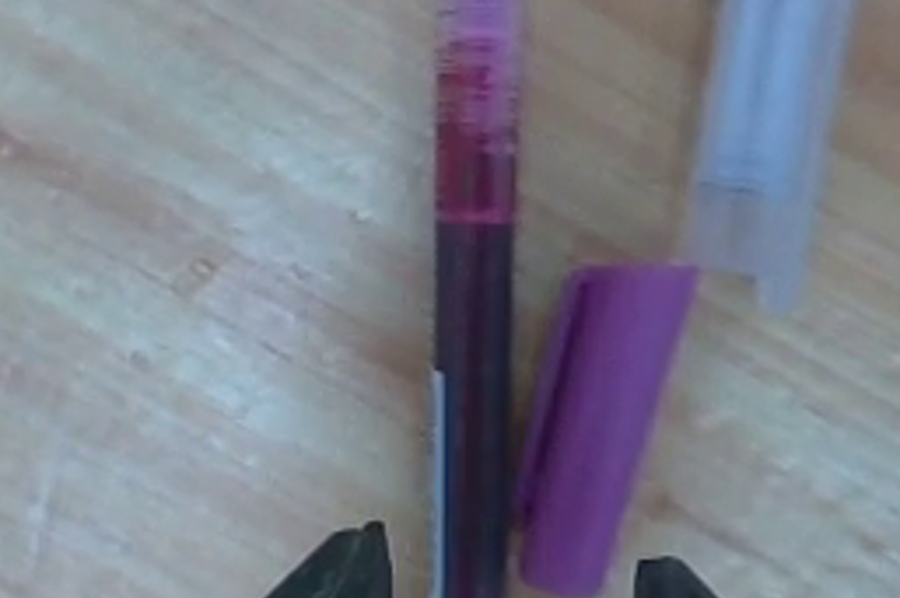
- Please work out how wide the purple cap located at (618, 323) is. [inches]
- ~0.6 inches
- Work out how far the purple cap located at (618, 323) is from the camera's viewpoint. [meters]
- ~0.162 meters
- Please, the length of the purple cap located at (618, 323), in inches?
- ~1.7 inches
